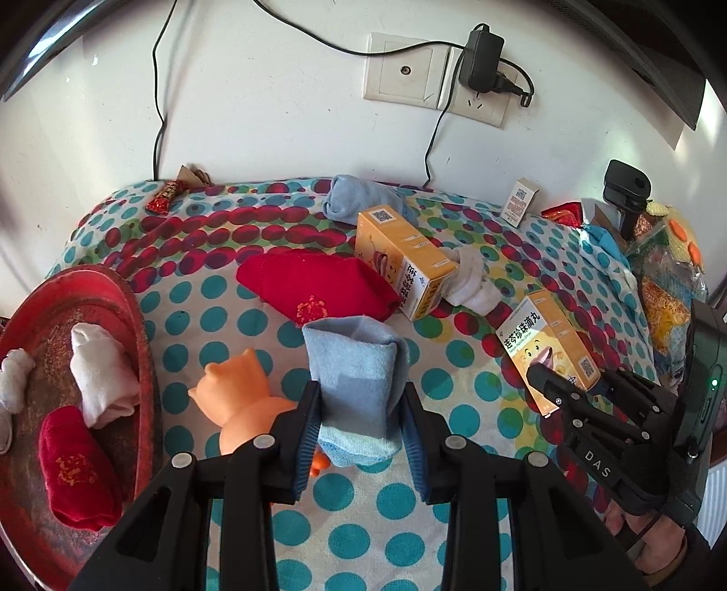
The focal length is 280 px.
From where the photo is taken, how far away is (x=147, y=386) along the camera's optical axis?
12.7 centimetres

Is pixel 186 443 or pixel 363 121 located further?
pixel 363 121

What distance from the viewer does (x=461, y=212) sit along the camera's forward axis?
32.2cm

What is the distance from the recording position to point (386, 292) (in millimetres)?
185

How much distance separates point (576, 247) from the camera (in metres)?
0.327

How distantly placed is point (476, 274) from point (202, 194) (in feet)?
1.110

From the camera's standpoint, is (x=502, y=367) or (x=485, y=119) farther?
(x=485, y=119)

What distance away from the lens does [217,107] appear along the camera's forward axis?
23.3 centimetres

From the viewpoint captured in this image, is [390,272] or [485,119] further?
[485,119]

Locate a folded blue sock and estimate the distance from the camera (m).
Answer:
[352, 364], 0.096 m

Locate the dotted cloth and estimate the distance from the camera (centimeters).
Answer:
(226, 308), 20.9 centimeters

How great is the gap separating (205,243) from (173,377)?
145 mm

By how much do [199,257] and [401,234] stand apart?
7.52 inches

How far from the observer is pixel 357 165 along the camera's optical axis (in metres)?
0.318

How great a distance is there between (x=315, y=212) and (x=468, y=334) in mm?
203

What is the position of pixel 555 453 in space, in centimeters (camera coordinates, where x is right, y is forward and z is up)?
(15.6, 15.9, -11.0)

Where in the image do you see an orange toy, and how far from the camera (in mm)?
(241,391), 133 mm

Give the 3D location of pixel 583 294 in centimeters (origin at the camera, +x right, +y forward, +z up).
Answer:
(28.1, 26.6, 2.4)

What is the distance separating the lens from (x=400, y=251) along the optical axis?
0.192 m

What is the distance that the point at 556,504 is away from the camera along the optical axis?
0.045m
